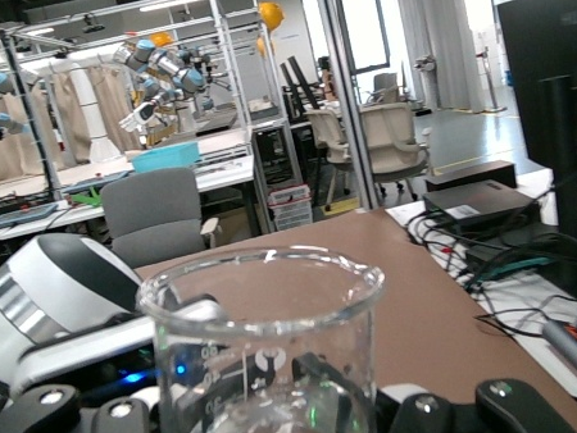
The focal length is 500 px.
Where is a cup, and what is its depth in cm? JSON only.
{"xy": [268, 384], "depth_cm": 9.2}
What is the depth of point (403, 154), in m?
3.013
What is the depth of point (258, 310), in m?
0.130
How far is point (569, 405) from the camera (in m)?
0.535
